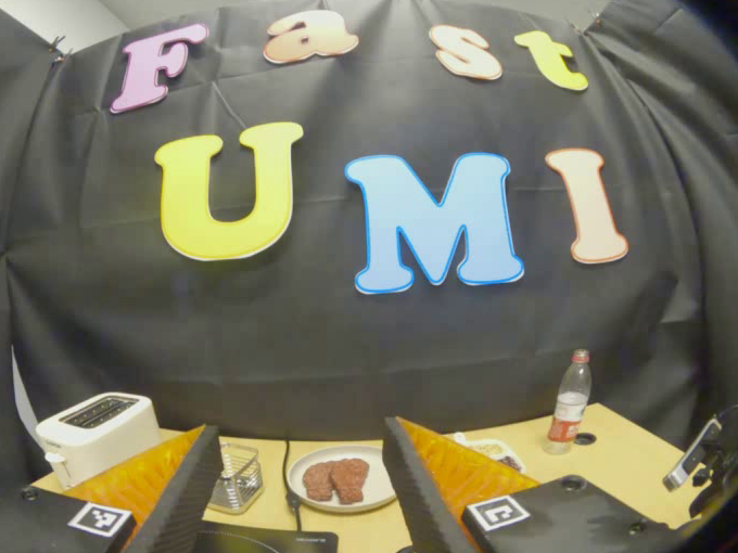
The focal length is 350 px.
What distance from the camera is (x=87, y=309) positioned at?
0.639m

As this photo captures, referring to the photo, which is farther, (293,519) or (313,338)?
(313,338)

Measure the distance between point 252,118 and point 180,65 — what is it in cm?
36.2

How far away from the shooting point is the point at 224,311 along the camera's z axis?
69.1cm

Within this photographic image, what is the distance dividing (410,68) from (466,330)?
0.738 meters

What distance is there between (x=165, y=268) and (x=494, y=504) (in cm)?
77.8

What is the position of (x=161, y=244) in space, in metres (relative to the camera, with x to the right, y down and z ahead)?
(-0.460, -0.084, 0.670)

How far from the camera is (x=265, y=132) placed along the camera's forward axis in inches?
27.58

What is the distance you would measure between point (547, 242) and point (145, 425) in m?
0.958

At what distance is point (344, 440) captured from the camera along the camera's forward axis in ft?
2.356

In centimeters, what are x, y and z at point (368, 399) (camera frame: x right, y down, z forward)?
(0.9, 30.5, 72.0)

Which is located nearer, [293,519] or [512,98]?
[293,519]

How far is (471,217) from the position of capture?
741 millimetres

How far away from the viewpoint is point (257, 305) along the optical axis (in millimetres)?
700

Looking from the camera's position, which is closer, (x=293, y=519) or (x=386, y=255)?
(x=293, y=519)

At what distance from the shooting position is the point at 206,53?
0.719 meters

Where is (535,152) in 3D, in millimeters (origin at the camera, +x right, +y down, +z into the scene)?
(443, -347, 761)

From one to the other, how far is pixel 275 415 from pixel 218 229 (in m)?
0.494

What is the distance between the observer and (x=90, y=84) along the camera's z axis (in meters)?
0.666

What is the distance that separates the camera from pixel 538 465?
1.710 ft

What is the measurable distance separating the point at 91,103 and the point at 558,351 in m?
1.506
